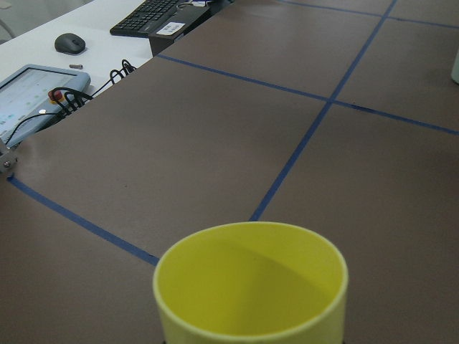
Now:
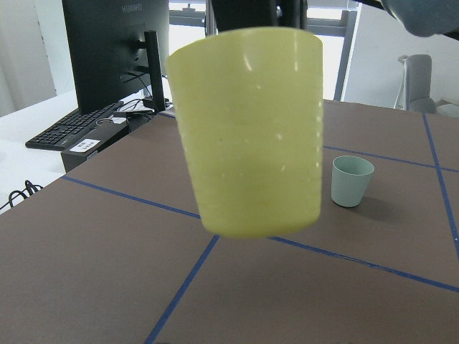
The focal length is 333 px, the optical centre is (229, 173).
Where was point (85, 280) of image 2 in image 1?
[198, 145]
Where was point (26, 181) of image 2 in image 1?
[123, 61]
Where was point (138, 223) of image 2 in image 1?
[239, 98]
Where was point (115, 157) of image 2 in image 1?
[204, 37]
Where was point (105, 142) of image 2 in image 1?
[190, 25]
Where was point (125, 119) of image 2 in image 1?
[205, 3]
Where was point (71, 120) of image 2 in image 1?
[149, 6]
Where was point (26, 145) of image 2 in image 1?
[111, 32]
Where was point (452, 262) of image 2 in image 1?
out of view
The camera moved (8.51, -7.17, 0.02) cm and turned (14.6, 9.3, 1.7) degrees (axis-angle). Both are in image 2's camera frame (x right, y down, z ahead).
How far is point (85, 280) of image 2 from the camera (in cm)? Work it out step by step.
In image 1: (198, 145)
Lens distortion: small
Corrected for the turn = (198, 145) rotated by (-14.6, -9.3, -1.7) degrees = (142, 233)
Parallax in x = 142 - 85 = 57 px
Pixels from centre = 142 - 229 = -87 px
Depth = (focal length · move right - pixels from centre · move ahead) / parallax = (333 · 8.51 - (-87) · 0.02) / 57 = (2833.83 - (-1.74)) / 57 = 2835.57 / 57 = 49.7 cm
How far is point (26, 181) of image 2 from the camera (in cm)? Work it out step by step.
In image 1: (123, 61)
Lens distortion: small
Corrected for the turn = (123, 61) rotated by (-14.6, -9.3, -1.7) degrees = (65, 150)
Parallax in x = 65 - 26 = 39 px
Pixels from centre = 65 - 229 = -164 px
Depth = (focal length · move right - pixels from centre · move ahead) / parallax = (333 · 8.51 - (-164) · 0.02) / 39 = (2833.83 - (-3.28)) / 39 = 2837.11 / 39 = 72.7 cm
